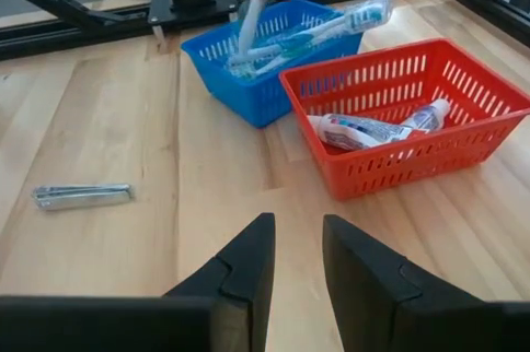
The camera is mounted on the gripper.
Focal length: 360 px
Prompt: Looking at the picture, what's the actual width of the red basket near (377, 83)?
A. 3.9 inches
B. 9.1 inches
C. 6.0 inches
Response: C

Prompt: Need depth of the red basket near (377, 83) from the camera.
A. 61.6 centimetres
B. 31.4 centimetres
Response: B

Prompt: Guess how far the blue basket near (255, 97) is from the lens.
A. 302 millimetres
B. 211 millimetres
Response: A

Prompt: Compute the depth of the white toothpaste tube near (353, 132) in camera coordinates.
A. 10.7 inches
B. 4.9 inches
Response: A

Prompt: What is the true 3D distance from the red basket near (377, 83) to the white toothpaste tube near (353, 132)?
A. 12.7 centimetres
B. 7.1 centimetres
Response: B

